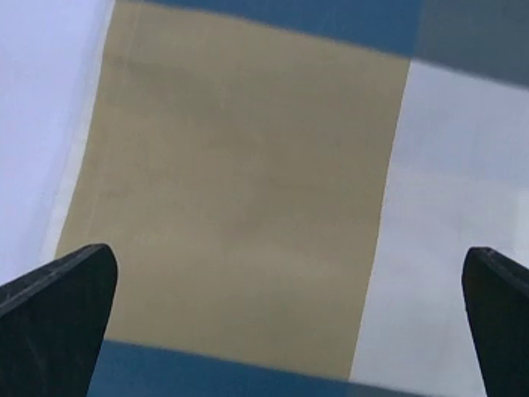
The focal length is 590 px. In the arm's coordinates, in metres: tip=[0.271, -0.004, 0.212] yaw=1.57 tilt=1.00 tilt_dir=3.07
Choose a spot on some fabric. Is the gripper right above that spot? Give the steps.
Fabric: pixel (349, 96)
Where the gripper would land: (266, 256)
Gap right in the image: about 0.047 m
Gap up in the image: about 0.094 m
Image right, in the arm's axes = (cos(yaw), sin(yaw)) = (cos(1.57), sin(1.57)) = (0.001, 1.000)
Image up, in the arm's axes = (-sin(yaw), cos(yaw)) = (-1.000, 0.001)
Move = gap right * image right + gap up * image up = 0.047 * (0.001, 1.000) + 0.094 * (-1.000, 0.001) = (-0.094, 0.047) m
Goal = tip + move = (0.271, -0.004) + (-0.094, 0.047) = (0.177, 0.043) m
Length of the move = sqrt((-0.094)^2 + 0.047^2) = 0.105 m
Lined up (within 0.02 m)? 0.105 >= 0.02, so no
